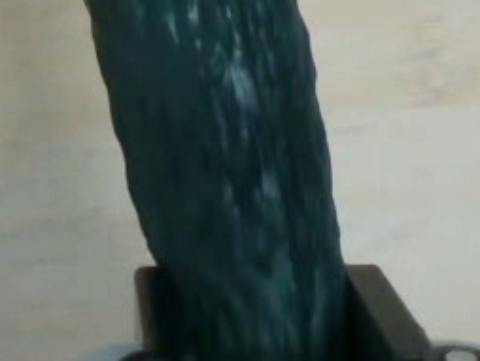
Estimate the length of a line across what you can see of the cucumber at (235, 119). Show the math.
True size ≈ 3.1 cm
Opposite edges: (122, 143), (318, 103)
Apparent size = √((318 − 122)² + (143 − 103)²) = 200 px
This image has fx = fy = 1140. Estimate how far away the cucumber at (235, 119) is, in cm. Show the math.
Distance from the camera = focal length × true size / apparent size = 1140 × 3.1 / 200 = 17.7 cm
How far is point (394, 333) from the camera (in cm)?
16.0
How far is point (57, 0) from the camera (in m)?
0.315
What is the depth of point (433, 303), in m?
0.297
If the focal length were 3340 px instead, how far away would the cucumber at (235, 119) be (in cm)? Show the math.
Distance from the camera = focal length × true size / apparent size = 3340 × 3.1 / 200 = 51.8 cm
